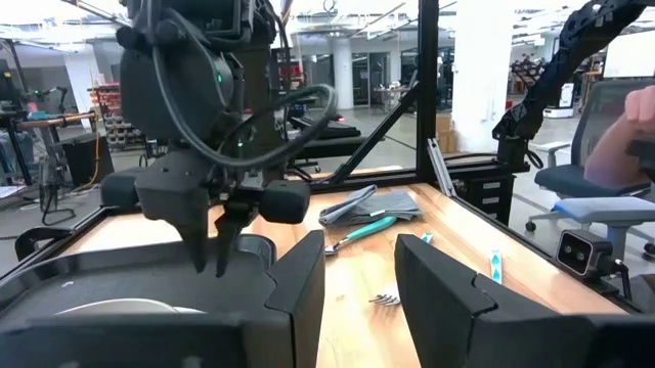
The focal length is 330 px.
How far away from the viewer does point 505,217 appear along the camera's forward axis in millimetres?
886

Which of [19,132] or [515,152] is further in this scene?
[19,132]

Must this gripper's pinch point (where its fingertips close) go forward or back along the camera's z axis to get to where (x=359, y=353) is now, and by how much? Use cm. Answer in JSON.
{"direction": "forward", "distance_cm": 20.8}

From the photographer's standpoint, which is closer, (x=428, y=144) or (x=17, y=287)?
(x=17, y=287)

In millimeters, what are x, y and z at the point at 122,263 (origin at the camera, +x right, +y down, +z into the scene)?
(-314, 115, 496)

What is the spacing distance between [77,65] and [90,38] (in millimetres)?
415

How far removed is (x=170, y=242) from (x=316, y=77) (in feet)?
13.516

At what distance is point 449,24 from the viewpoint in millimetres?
4116

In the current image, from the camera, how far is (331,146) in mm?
1066

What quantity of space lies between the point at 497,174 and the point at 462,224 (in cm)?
34.5

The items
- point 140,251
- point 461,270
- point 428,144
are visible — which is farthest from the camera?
point 428,144

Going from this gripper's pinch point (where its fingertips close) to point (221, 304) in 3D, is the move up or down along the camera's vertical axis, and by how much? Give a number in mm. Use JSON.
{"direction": "down", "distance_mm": 120}

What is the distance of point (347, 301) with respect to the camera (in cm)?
39.2

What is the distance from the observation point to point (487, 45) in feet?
11.665

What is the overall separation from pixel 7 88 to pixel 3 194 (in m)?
1.111

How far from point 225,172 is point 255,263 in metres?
0.248

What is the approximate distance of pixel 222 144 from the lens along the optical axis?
269 millimetres

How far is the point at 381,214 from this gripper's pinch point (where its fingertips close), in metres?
0.502

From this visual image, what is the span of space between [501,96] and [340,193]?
12.057 feet

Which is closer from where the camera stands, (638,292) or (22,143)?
(638,292)

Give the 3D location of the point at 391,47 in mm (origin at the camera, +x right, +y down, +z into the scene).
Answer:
(811, -1860, 4399)

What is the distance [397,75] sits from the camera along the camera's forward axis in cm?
447.3

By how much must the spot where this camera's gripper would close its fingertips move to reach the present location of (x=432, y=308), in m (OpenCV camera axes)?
(0.013, 0.009, -0.033)

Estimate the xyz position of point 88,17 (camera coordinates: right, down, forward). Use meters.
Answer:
(-3.211, -2.246, 4.346)

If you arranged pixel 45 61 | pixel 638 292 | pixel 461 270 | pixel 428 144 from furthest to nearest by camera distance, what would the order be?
pixel 45 61 → pixel 428 144 → pixel 638 292 → pixel 461 270

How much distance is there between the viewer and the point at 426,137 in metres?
0.787

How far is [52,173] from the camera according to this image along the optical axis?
3266mm
